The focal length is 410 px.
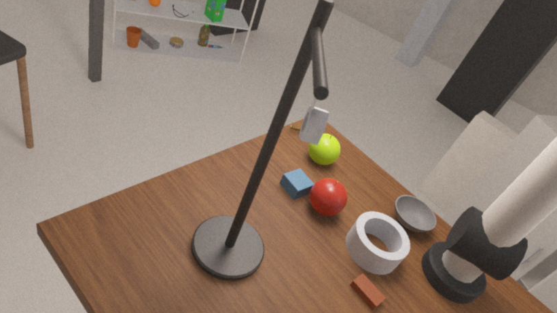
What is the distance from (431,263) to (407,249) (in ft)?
0.199

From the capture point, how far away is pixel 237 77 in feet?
8.384

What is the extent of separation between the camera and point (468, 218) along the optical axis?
2.350 feet

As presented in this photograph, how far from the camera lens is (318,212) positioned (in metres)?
0.793

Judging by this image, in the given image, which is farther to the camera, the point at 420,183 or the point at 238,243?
the point at 420,183

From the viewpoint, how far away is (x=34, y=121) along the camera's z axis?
1.790 metres

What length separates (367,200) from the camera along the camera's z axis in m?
0.882

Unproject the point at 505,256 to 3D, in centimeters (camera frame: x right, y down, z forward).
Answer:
(37.3, 16.4, 67.7)

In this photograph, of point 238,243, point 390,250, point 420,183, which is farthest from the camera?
point 420,183

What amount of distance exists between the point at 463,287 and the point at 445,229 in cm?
17.5

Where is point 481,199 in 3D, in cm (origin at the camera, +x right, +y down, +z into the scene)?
(88.3, 18.7, 179.7)

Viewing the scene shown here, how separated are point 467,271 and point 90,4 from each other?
1.842m

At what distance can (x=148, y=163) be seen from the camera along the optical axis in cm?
182.2

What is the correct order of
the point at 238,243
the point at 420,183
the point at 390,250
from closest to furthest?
the point at 238,243, the point at 390,250, the point at 420,183

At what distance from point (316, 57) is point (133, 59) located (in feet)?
7.346

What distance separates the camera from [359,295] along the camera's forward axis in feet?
2.287

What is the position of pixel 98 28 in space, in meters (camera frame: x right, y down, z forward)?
(-0.834, -0.592, 1.916)

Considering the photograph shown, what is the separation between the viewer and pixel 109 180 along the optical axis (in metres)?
1.691

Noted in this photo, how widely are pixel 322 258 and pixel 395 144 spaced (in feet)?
6.409

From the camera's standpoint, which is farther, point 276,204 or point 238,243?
point 276,204

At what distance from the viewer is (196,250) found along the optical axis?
2.125ft

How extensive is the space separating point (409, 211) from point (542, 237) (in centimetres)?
99.1
